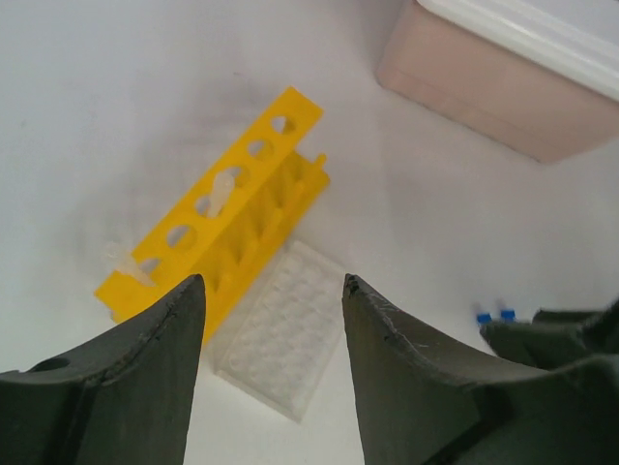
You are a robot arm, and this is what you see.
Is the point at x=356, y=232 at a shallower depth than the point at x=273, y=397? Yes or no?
No
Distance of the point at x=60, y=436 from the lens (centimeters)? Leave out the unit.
5.2
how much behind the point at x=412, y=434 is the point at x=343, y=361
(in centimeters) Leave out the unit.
30.9
